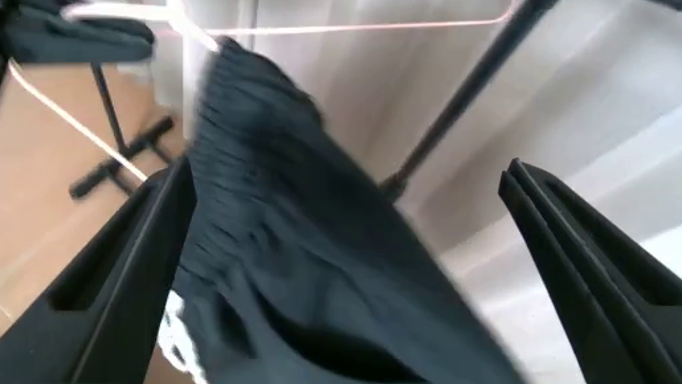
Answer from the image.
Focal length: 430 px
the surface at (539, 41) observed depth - 24.7 in
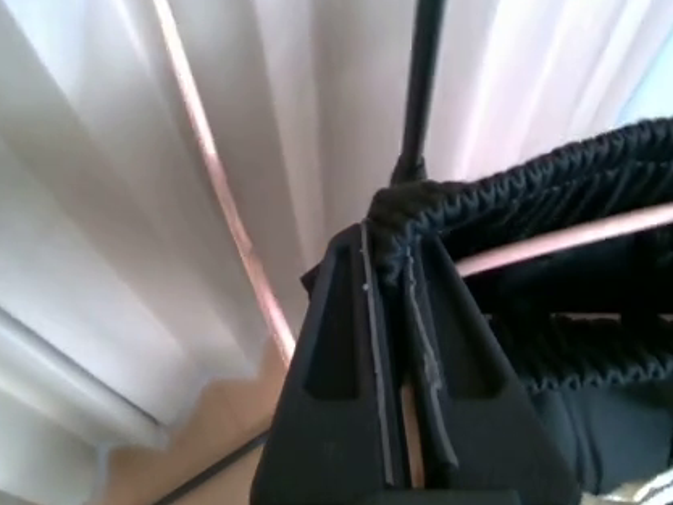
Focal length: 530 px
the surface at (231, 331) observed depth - 42.9 in
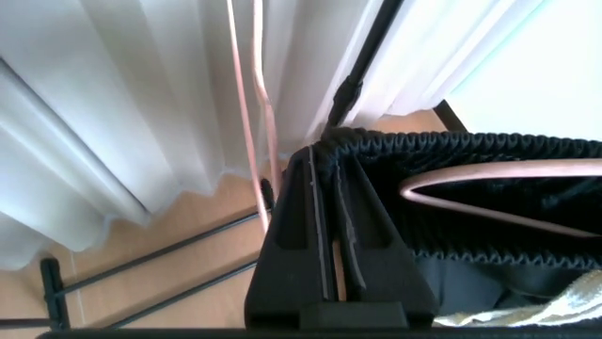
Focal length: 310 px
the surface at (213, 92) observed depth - 34.0 in
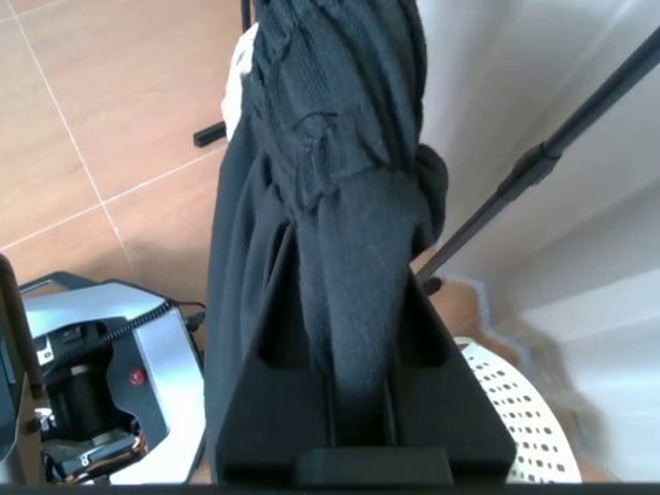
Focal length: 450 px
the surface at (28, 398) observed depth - 13.6 in
